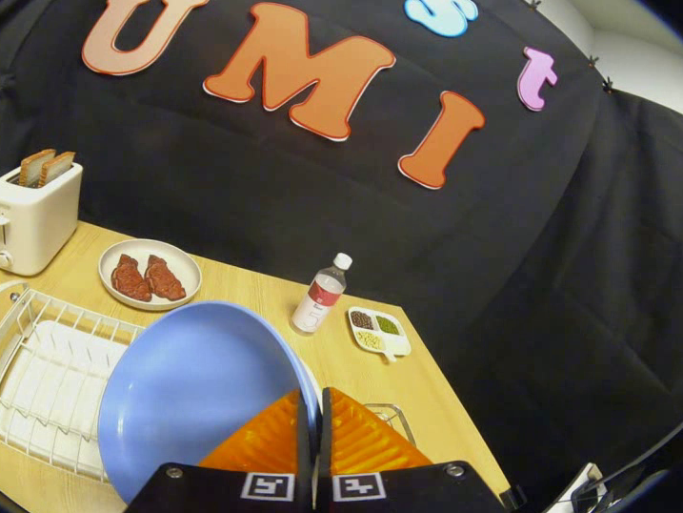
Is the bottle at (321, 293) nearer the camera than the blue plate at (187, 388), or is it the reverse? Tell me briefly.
The blue plate, I think.

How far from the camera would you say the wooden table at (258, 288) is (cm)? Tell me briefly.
Looks like 63.1 cm.

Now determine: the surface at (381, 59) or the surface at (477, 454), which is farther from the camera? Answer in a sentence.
The surface at (381, 59) is more distant.

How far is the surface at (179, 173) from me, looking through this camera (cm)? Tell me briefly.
About 59.6 cm from the camera.

